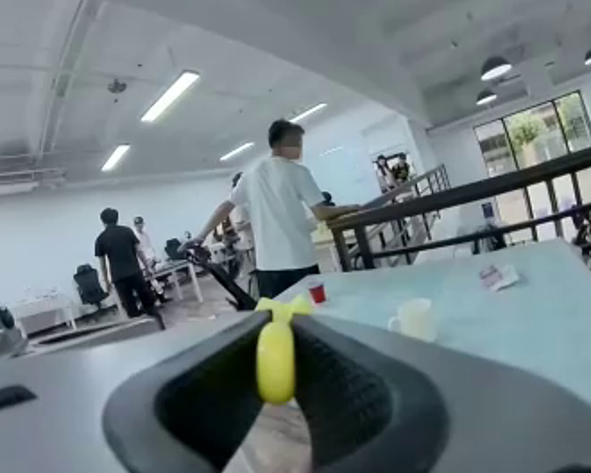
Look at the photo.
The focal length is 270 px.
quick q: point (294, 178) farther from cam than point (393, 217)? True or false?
True

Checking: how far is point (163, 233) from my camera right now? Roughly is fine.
~5.6m

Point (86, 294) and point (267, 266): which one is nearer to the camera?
Point (267, 266)

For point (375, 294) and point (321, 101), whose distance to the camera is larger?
Point (321, 101)

